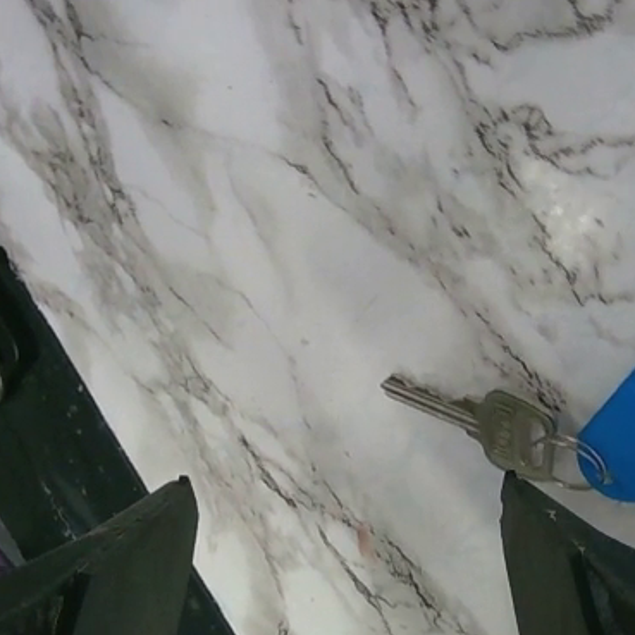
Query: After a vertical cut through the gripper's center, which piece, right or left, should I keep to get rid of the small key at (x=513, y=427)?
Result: left
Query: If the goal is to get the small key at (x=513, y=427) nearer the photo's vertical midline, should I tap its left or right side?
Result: right
